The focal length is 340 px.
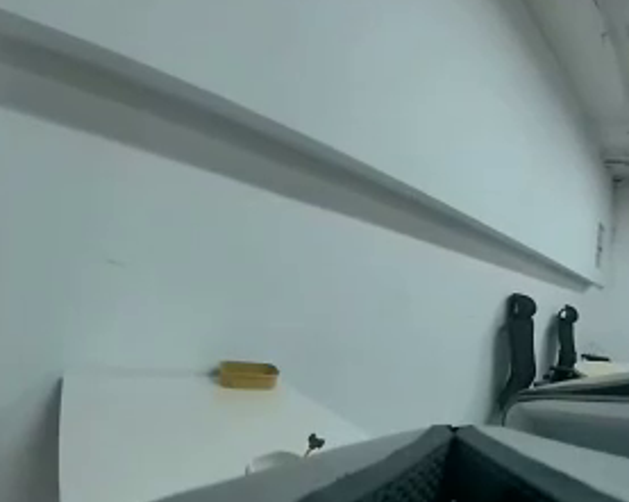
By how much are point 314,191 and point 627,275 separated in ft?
14.47

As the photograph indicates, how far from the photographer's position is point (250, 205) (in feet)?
3.64

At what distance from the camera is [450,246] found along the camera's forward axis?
166.2 centimetres

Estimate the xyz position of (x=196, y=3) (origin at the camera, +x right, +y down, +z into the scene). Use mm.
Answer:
(-338, -607, 806)

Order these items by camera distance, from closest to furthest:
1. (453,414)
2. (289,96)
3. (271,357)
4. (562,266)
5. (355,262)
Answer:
(289,96)
(271,357)
(355,262)
(453,414)
(562,266)

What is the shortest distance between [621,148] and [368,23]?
3.58 m

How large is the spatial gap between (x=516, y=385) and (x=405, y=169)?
1687mm

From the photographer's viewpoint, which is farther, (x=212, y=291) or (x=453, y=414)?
(x=453, y=414)

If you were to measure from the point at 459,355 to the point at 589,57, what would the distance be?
2510mm

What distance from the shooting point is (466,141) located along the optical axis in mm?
1444

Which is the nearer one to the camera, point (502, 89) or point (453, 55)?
point (453, 55)

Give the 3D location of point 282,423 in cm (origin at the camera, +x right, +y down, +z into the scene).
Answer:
(-9.4, 40.4, 79.7)

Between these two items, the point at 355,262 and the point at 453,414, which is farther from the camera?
the point at 453,414

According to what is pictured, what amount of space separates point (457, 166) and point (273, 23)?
0.94 meters

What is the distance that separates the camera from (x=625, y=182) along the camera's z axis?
10.752ft

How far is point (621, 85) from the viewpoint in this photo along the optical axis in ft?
5.96

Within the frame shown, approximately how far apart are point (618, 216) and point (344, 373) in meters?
4.43

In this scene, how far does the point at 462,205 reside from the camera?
1.44 meters

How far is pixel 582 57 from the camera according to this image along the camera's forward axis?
6.301ft

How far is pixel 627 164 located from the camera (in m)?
2.90

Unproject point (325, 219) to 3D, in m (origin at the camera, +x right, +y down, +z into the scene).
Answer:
(0.038, -0.114, 1.256)

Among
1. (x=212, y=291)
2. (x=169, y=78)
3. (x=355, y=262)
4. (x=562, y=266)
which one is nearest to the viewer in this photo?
(x=169, y=78)

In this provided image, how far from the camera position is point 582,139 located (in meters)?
2.47
